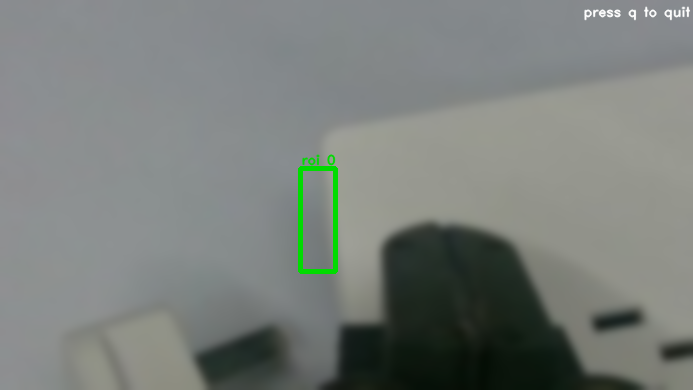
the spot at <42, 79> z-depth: 16.6 centimeters
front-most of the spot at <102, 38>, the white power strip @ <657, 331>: the white power strip @ <657, 331>
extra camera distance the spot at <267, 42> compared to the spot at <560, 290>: 5.3 centimeters
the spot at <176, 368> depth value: 10.6 centimeters
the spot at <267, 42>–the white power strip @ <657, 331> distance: 10.2 centimeters
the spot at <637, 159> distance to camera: 11.9 centimeters
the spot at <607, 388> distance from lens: 7.0 centimeters
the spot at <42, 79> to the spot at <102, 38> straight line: 1.6 centimeters
